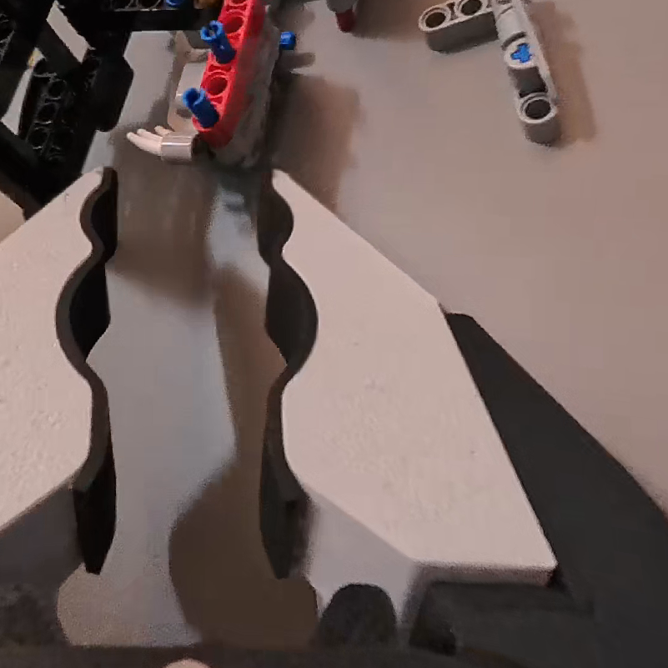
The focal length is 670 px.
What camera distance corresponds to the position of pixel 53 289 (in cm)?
9.0

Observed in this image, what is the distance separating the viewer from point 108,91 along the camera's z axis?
0.542 ft

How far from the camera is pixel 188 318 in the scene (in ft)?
0.547

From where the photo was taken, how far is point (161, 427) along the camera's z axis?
0.160 metres

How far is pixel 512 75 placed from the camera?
0.140 m

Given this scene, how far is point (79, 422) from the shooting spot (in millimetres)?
74

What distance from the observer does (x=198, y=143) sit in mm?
144

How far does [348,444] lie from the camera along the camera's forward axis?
7.9cm

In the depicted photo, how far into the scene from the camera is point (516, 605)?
6.9cm
